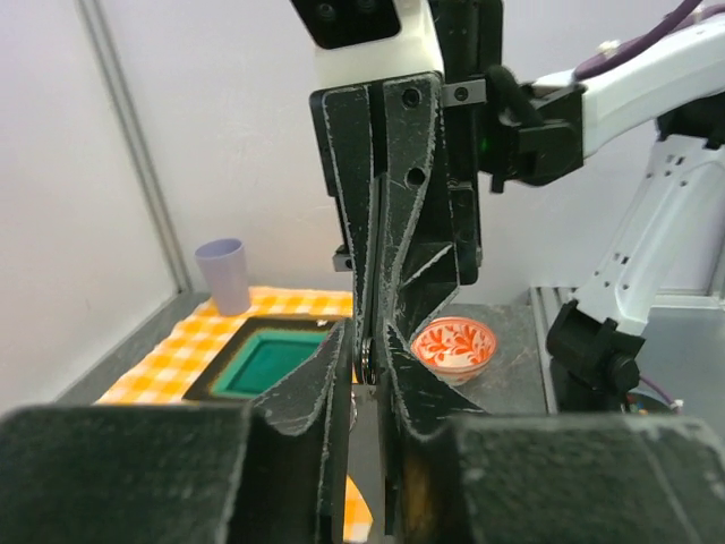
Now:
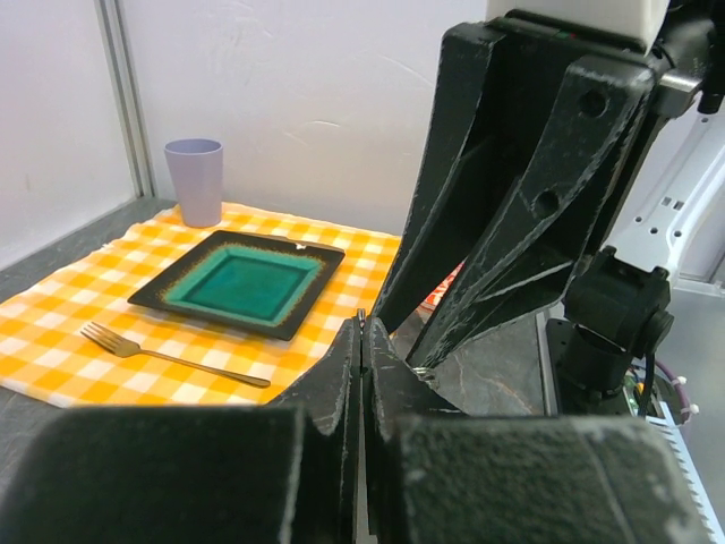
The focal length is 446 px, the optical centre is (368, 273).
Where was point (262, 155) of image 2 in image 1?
[278, 242]
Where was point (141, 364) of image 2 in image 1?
hidden
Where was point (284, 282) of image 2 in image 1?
hidden
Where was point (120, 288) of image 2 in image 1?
[175, 385]
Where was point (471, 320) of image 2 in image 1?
moved
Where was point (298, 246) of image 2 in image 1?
[319, 323]
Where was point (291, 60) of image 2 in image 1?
[291, 160]
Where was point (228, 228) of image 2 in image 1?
[258, 312]
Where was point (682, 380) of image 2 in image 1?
[679, 403]
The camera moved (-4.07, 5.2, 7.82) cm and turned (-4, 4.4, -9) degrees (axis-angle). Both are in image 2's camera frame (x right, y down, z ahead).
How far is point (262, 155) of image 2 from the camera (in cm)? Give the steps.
Match in image 1: (278, 242)
Lens distortion: small
Corrected for the turn = (278, 242) rotated by (4, -4.4, 9) degrees = (250, 193)
Parallax in y = 193 - 155 = 38 px
Pixels from centre = 193 - 273 = -80 px
Depth = (focal length · move down - pixels from centre · move ahead) / parallax = (446 · 5.2 - (-80) · 7.82) / 38 = (2319.2 - (-625.6)) / 38 = 2944.8 / 38 = 77.5 cm
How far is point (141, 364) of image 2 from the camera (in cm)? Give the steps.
Match in image 1: hidden, so can't triangulate
Depth ≈ 45.7 cm
